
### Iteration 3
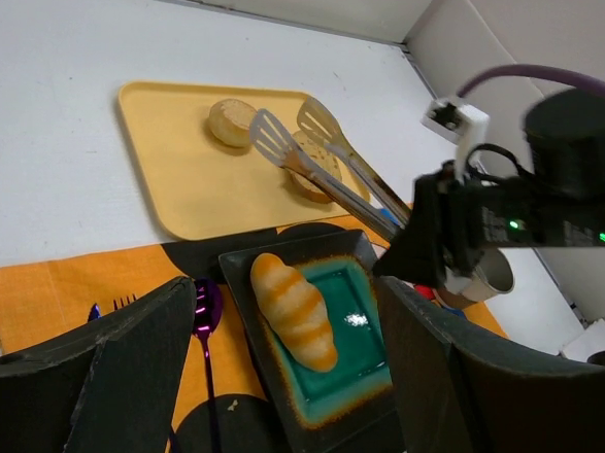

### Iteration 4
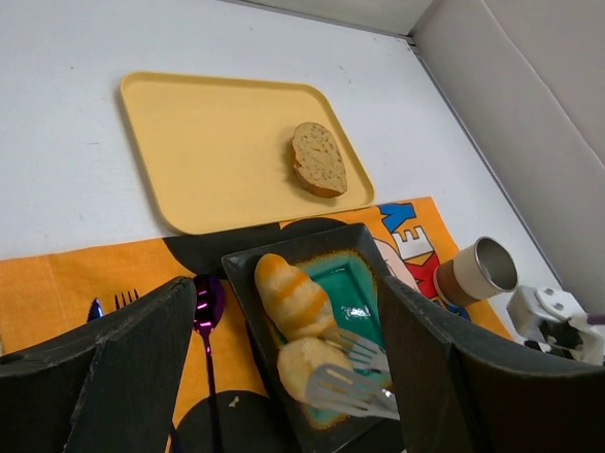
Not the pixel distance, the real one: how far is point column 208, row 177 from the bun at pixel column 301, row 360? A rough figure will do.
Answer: 23cm
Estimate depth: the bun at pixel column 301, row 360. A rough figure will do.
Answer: 35cm
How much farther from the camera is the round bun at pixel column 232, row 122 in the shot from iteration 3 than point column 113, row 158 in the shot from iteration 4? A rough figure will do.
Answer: 7cm
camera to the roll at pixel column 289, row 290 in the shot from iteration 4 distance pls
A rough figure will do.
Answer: 38cm
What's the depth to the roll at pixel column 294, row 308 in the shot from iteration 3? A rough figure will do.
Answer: 38cm
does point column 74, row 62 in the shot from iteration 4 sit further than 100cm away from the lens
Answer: nope
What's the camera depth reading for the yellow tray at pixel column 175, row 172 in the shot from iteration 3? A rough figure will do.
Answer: 45cm
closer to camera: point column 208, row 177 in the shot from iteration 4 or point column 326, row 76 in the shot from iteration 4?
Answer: point column 208, row 177 in the shot from iteration 4
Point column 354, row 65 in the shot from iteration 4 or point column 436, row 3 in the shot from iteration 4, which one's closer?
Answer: point column 354, row 65 in the shot from iteration 4
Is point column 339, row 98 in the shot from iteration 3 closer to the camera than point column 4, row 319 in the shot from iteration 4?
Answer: nope
